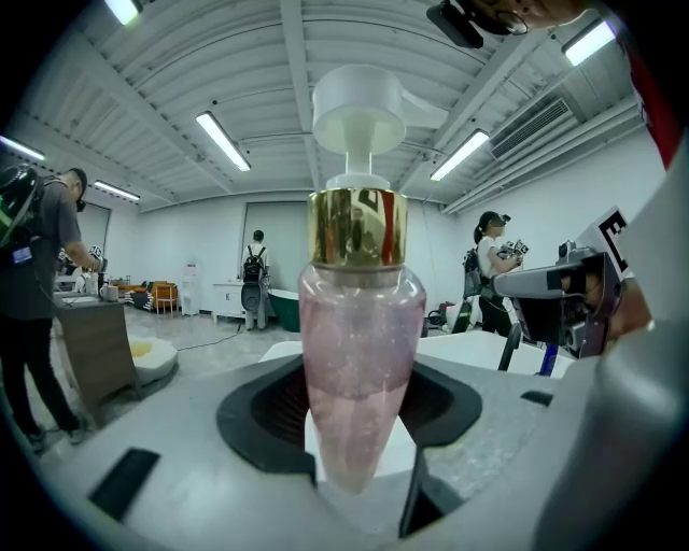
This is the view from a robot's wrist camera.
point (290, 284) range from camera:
131.5 inches
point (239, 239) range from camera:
122.2 inches
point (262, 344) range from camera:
78.7 inches
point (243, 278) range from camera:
91.0 inches
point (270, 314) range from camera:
122.9 inches
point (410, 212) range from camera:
138.3 inches
